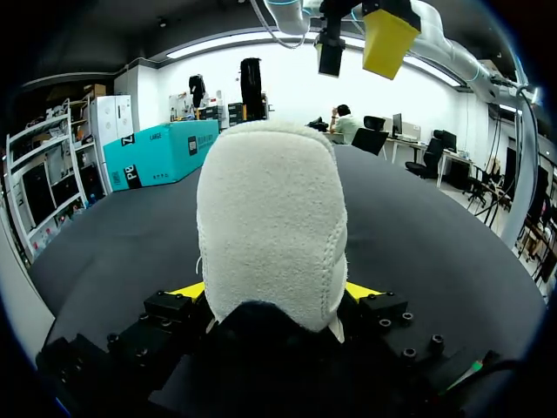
Tell me how far into the scene pixel (343, 299) sits, measured from the camera. No need to be exact.
Answer: Around 8 centimetres
distance camera pixel (332, 212)
No need to be exact.
Answer: Around 6 centimetres
Compute the depth of pixel (269, 212) in camera coordinates. No need to be exact.
Answer: Around 6 centimetres
